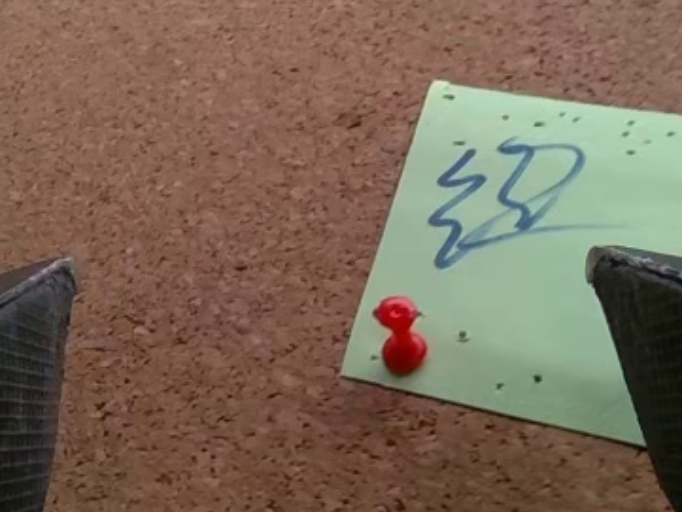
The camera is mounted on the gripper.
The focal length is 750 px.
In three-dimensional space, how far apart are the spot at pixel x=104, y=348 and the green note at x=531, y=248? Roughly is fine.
Around 8 cm.
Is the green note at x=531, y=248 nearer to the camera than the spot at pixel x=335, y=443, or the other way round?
The spot at pixel x=335, y=443.
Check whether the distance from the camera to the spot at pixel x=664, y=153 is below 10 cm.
No.
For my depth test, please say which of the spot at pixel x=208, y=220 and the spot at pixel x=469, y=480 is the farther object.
The spot at pixel x=208, y=220.
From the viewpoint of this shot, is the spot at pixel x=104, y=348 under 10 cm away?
No.
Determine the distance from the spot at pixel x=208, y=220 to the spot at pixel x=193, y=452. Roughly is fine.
Around 5 cm.
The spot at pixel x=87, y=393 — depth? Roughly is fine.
Around 13 cm.
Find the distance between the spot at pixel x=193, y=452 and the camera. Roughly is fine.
Around 12 cm.
